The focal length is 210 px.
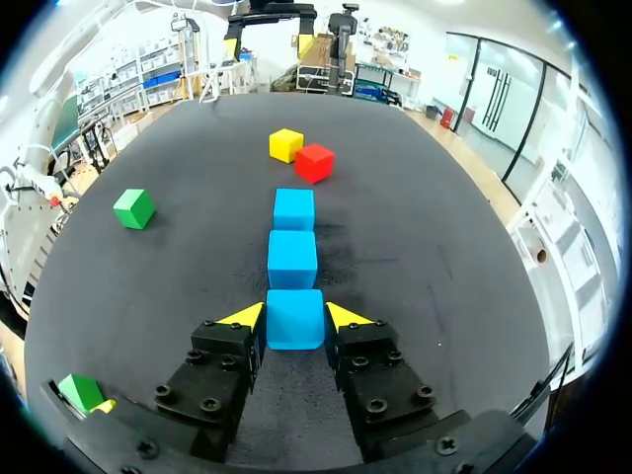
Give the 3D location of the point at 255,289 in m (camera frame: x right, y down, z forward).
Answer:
(-0.033, 0.042, 0.140)

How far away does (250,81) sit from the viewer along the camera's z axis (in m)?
2.933

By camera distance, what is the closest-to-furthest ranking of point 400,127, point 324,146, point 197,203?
point 197,203 → point 324,146 → point 400,127

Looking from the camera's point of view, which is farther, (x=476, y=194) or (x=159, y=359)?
(x=476, y=194)

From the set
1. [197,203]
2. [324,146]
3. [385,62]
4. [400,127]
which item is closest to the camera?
[197,203]

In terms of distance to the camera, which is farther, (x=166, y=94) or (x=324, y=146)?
(x=166, y=94)

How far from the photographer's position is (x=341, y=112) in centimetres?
39.8

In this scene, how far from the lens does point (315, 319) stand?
97 millimetres

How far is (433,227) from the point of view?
0.190 m

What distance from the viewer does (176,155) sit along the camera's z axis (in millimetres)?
254

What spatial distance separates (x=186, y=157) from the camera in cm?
25.0

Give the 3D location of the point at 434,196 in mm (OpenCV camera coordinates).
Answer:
(168, -44, 227)

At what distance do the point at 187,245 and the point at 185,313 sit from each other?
6.1 centimetres

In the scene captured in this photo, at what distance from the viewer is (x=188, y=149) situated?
264 mm

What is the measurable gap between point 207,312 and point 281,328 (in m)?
0.063

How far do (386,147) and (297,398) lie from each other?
340mm

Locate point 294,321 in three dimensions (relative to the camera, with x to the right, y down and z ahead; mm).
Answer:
(-4, 45, 96)

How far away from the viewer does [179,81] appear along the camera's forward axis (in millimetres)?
2935

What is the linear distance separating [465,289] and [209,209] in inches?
9.99

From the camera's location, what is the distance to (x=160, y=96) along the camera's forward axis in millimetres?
3067

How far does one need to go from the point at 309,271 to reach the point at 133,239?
0.174 m

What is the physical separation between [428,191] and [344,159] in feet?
0.389

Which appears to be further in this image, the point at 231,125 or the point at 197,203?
the point at 231,125
